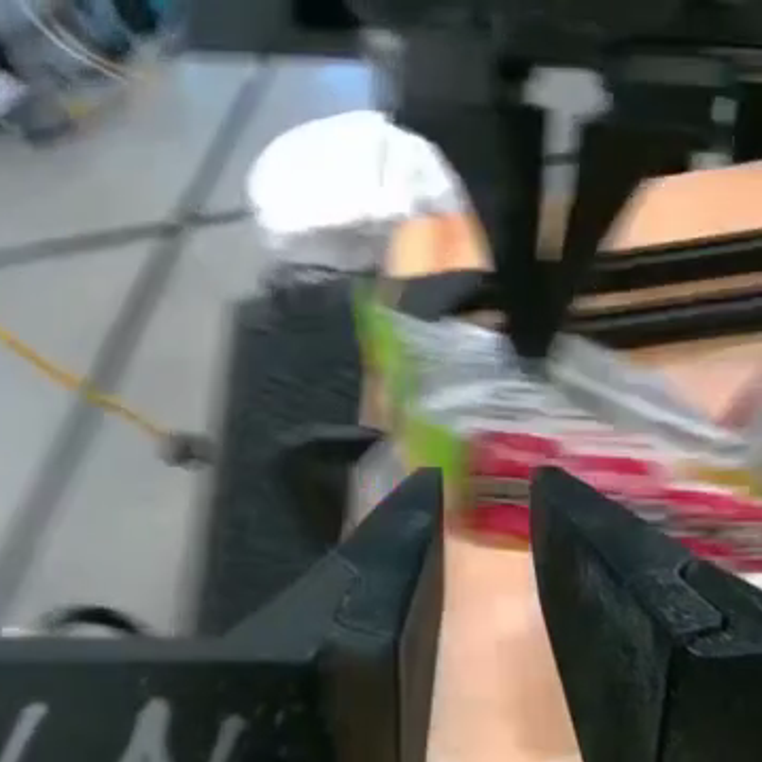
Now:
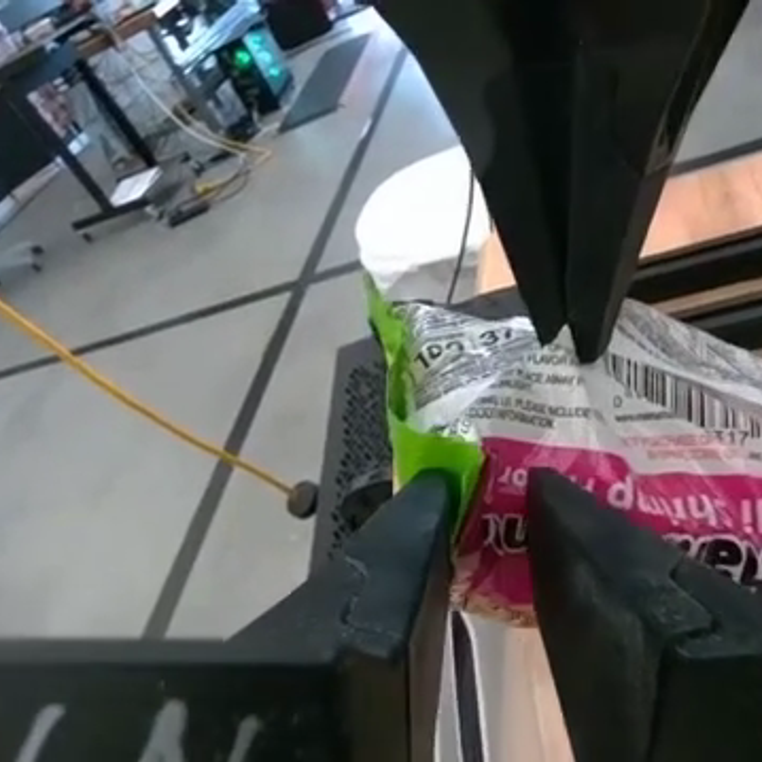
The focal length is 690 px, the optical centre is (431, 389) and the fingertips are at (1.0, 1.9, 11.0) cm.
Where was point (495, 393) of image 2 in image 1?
[474, 396]
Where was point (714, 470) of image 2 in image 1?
[613, 453]
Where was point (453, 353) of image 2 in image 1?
[436, 359]
